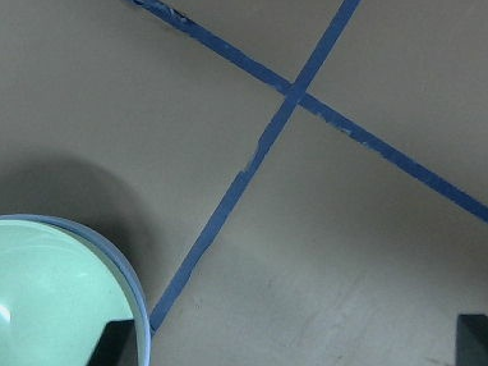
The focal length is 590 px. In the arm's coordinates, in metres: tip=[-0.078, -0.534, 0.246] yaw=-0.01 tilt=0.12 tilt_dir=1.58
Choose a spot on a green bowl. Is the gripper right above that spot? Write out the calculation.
Green bowl: at (1, 314)
Going straight down, the gripper lands at: (269, 210)
Error right in the image ~ -0.181 m
Error up in the image ~ -0.065 m
Image right, in the arm's axes = (cos(yaw), sin(yaw)) = (cos(-0.01), sin(-0.01)) = (1.000, -0.010)
Image up, in the arm's axes = (-sin(yaw), cos(yaw)) = (0.010, 1.000)
Move = error right * image right + error up * image up = -0.181 * (1.000, -0.010) + (-0.065) * (0.010, 1.000) = (-0.182, -0.063) m
Goal = tip + move = (-0.078, -0.534) + (-0.182, -0.063) = (-0.260, -0.597) m
Length of the move = sqrt((-0.182)**2 + (-0.063)**2) = 0.193 m
Lined up (within 0.02 m)? 0.193 >= 0.02, so no
